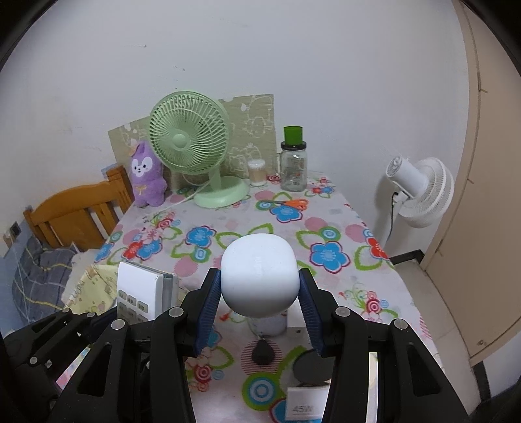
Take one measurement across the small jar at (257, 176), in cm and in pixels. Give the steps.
Physical size ≈ 8.7 cm
Opposite edges: (256, 159), (258, 186)
Size in pixels = √((258 − 256)² + (186 − 159)²) = 27 px
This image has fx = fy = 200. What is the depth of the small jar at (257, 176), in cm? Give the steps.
Depth = focal length × physical size ÷ size in pixels = 200 × 8.7 ÷ 27 = 64.4 cm
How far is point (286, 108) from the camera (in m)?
0.561
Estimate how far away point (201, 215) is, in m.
0.524
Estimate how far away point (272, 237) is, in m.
0.124
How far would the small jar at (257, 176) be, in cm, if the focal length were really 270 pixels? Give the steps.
Depth = focal length × physical size ÷ size in pixels = 270 × 8.7 ÷ 27 = 87.0 cm
